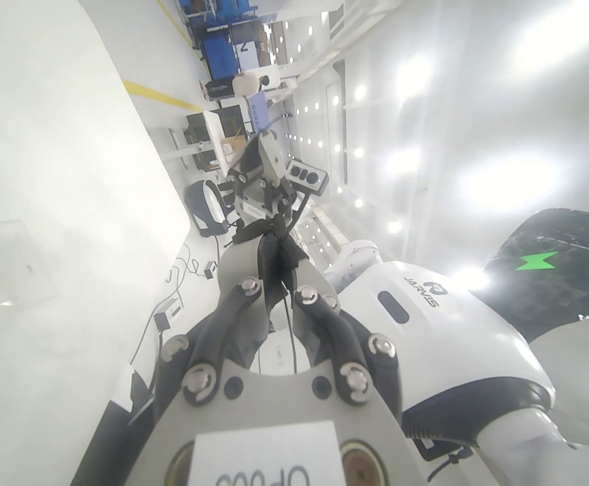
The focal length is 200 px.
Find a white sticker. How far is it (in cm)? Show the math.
Location: (297, 454)
Edges: (193, 453), (339, 453)
Apparent span = 339 - 193 = 146 px
True span ≈ 3.3 cm
Distance from the camera = focal length × true span / apparent span = 200 × 3.3 / 146 = 4.5 cm
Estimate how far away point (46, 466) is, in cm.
22.0
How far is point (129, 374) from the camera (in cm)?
72.8
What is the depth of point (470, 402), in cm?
26.5
